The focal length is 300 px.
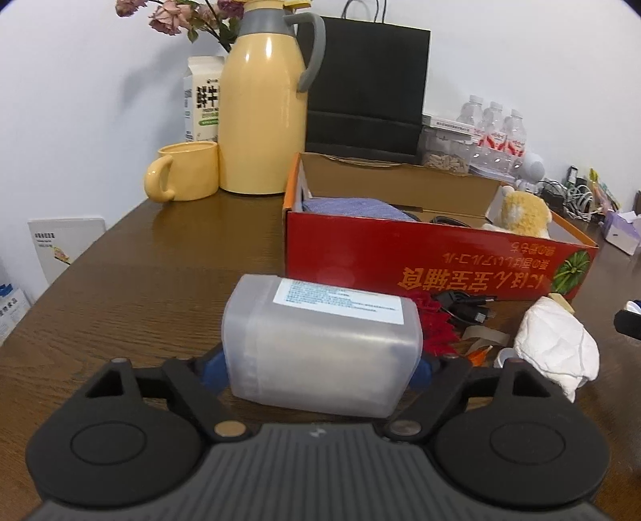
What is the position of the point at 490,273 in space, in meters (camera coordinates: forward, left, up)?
(0.224, -0.146, -0.004)

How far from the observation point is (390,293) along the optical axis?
0.23 meters

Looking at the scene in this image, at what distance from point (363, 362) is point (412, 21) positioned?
728mm

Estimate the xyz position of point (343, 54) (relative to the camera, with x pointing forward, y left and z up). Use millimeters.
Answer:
(455, -47, 399)

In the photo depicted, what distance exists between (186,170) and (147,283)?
21.9cm

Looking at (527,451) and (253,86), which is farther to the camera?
(253,86)

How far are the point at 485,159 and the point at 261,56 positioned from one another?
54.7cm

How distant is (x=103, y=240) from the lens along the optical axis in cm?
29.8

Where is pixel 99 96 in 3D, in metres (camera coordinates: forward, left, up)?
(0.538, 0.588, 0.460)

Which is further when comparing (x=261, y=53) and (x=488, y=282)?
(x=261, y=53)

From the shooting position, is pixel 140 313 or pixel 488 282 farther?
pixel 488 282

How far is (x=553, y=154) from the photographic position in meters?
0.62

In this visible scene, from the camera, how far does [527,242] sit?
20.7 cm

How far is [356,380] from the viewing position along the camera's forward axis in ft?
0.38

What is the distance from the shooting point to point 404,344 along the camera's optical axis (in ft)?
0.36

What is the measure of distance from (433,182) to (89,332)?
0.46 meters

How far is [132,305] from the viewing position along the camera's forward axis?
209 mm

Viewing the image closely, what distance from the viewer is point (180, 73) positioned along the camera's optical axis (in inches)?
21.23

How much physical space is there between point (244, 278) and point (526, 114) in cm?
84.2

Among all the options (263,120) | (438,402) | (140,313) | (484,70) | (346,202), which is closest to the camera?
(438,402)

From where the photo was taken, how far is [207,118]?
1.472ft

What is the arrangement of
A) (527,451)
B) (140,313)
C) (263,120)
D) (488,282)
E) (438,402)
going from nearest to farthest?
1. (527,451)
2. (438,402)
3. (140,313)
4. (488,282)
5. (263,120)

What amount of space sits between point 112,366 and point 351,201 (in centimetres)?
29.7
